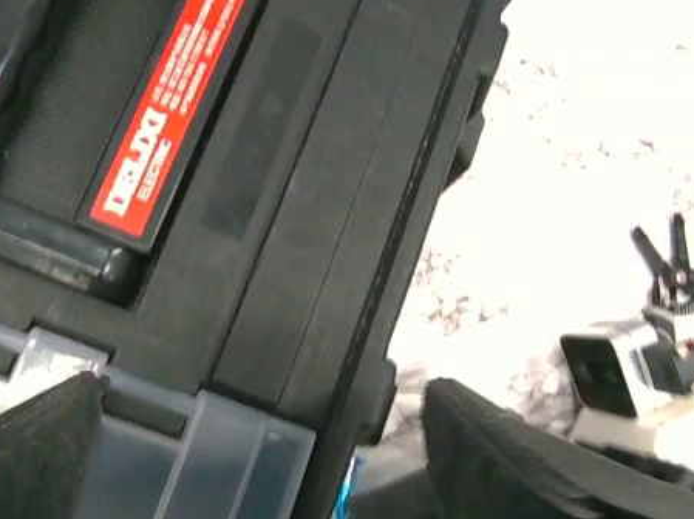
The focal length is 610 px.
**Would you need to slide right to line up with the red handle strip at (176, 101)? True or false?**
False

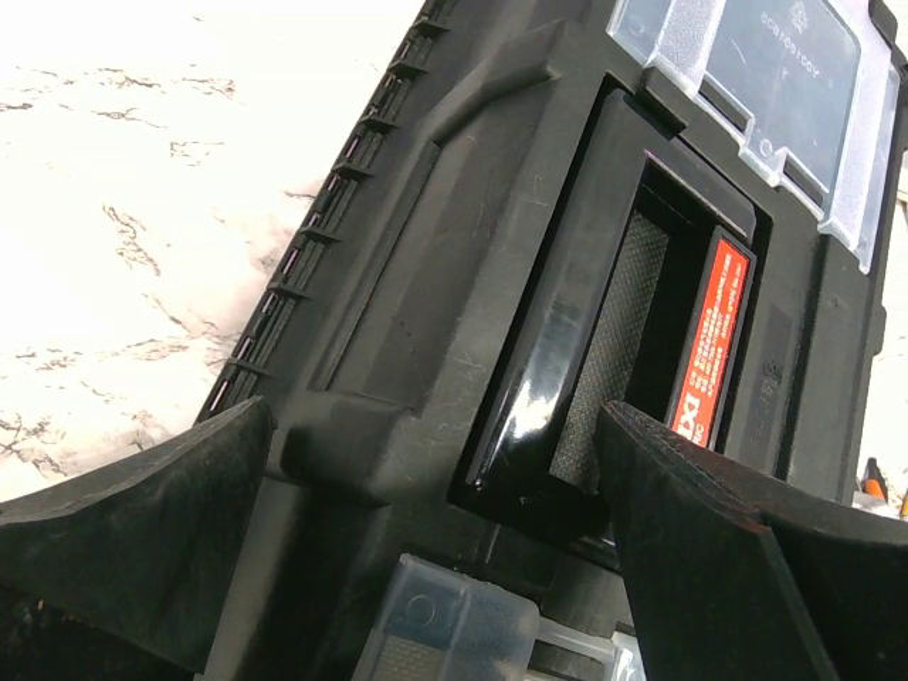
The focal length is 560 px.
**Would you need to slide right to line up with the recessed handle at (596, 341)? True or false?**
True

